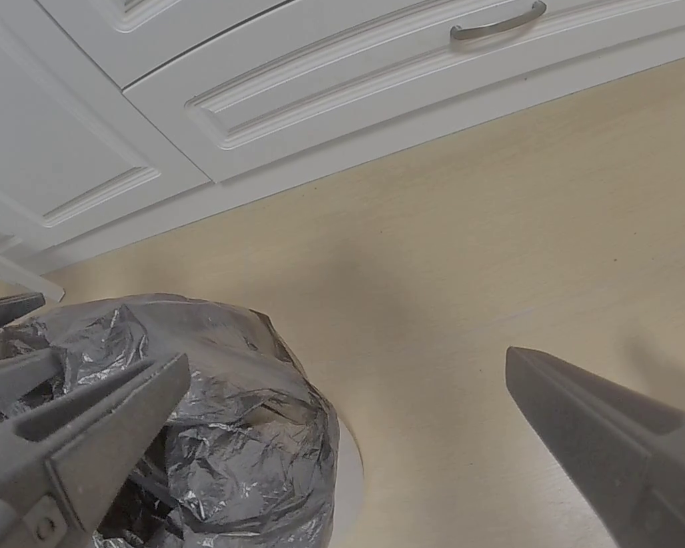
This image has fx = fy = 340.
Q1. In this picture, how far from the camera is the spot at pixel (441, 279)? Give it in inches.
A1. about 15 in

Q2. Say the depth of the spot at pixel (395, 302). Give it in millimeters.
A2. about 400 mm

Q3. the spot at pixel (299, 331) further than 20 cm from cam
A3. yes

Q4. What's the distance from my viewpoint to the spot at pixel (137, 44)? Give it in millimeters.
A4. about 247 mm

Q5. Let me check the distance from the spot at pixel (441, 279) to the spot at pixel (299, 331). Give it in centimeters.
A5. about 18 cm

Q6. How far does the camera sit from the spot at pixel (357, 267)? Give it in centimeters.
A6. about 43 cm

